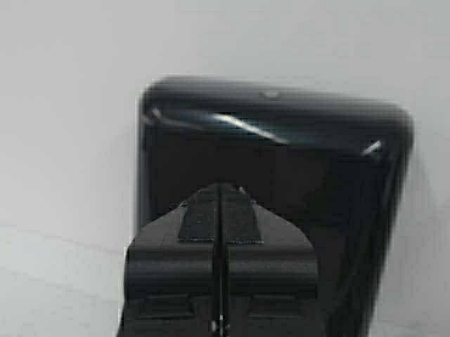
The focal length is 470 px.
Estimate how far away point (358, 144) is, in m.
0.472
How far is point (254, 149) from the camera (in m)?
0.493
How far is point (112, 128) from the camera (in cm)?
72.9
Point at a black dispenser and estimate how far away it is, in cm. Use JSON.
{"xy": [280, 155], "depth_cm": 48.6}
